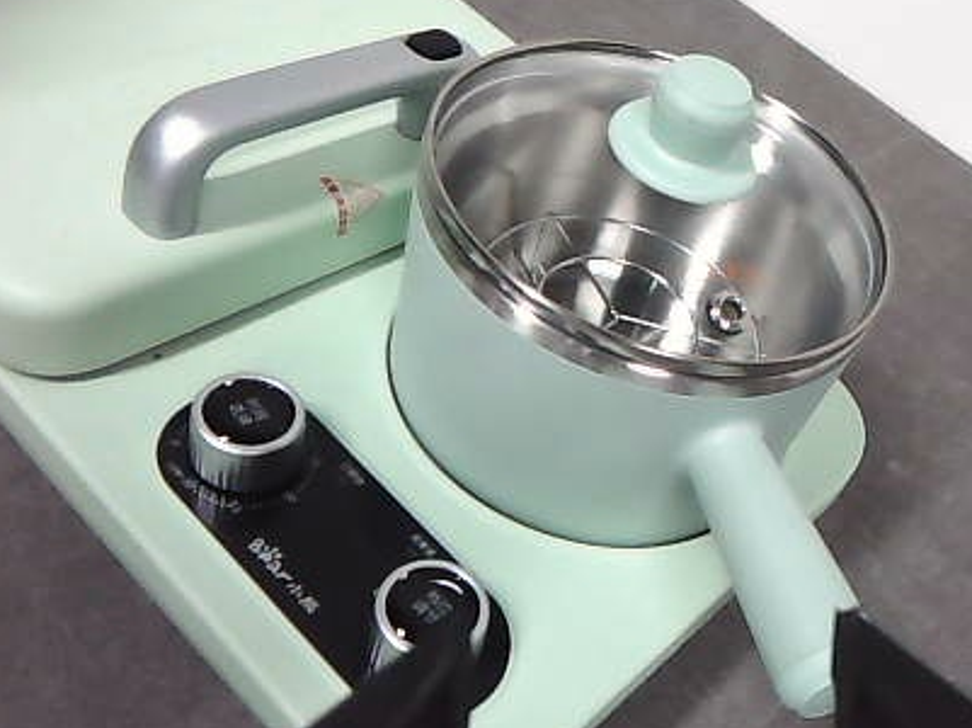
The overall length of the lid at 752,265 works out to 15.4 centimetres.
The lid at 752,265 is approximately 9.9 centimetres in width.
